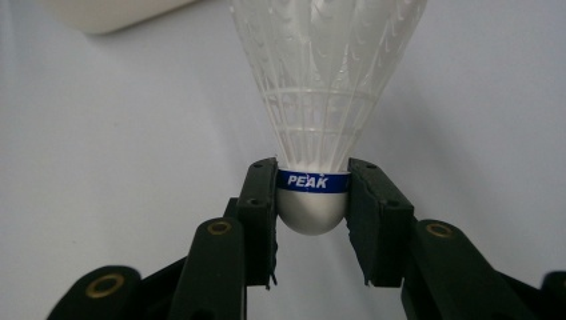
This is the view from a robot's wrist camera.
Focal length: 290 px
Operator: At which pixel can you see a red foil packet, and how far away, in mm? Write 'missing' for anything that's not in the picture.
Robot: missing
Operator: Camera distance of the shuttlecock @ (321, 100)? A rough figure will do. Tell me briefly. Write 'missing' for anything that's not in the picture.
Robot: The estimated depth of the shuttlecock @ (321, 100) from the camera is 76 mm.
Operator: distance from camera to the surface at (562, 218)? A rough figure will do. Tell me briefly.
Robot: The camera is separated from the surface at (562, 218) by 148 mm.
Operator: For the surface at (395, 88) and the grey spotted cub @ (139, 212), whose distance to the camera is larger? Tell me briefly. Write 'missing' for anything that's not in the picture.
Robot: missing
